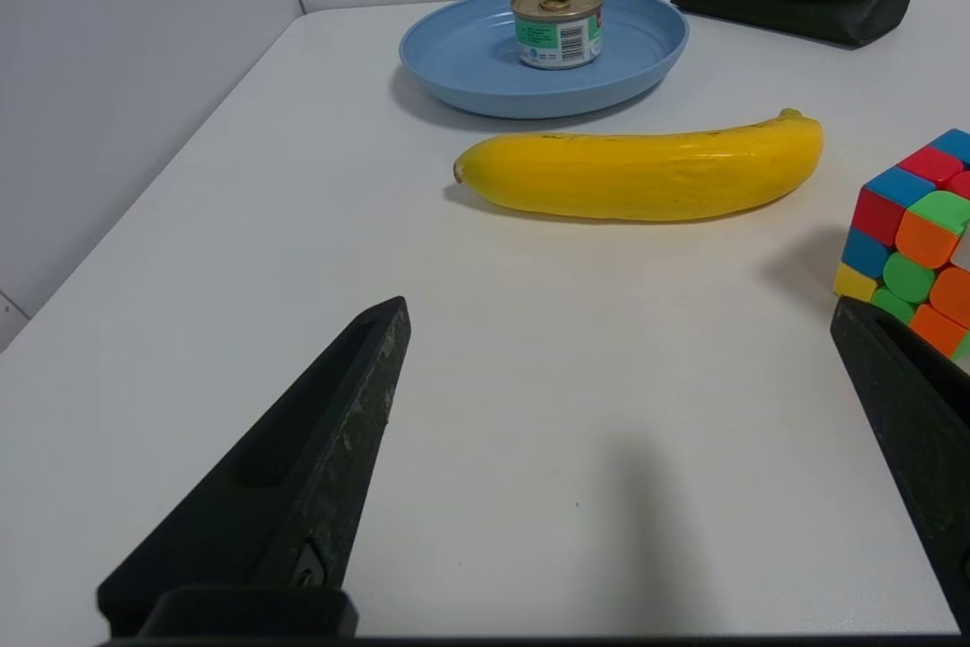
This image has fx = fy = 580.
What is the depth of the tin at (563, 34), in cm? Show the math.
Actual size ≈ 5.9 cm
Edge pixels: (516, 34), (601, 34)
Size in pixels = 601 − 516 = 85 px
Distance = focal length × actual size ÷ size in pixels = 580 × 5.9 ÷ 85 = 40.3 cm
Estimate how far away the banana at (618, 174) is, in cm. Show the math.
Actual size ≈ 17.1 cm
Edge pixels: (473, 188), (819, 156)
Size in pixels = √((819 − 473)² + (188 − 156)²) = 347 px
Distance = focal length × actual size ÷ size in pixels = 580 × 17.1 ÷ 347 = 28.6 cm
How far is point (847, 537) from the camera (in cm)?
17.3
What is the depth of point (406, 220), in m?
0.303
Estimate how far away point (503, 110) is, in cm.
35.4
